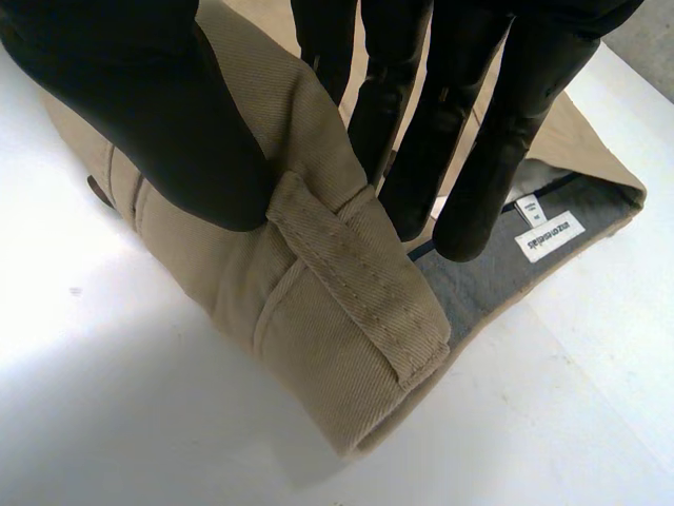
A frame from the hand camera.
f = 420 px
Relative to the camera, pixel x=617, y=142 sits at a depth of 49 cm.
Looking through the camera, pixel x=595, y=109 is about 51 cm away.
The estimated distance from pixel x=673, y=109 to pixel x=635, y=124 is 9 cm.
